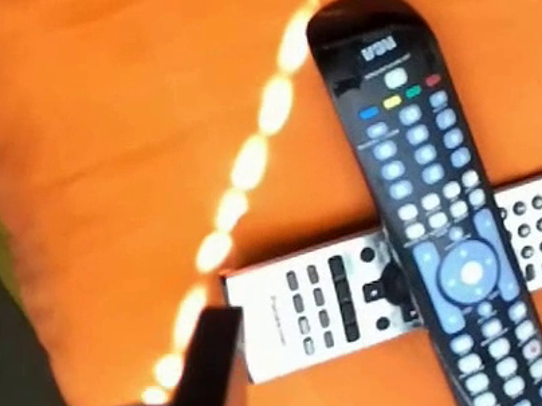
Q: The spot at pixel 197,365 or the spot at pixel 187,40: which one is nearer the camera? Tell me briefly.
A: The spot at pixel 197,365 is closest.
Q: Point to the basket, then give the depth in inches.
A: I can't see the basket here.
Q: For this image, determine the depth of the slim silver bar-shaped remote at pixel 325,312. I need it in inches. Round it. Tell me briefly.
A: I'd estimate 16 in.
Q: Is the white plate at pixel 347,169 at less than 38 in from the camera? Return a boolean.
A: No white plate in view, so I can't say.
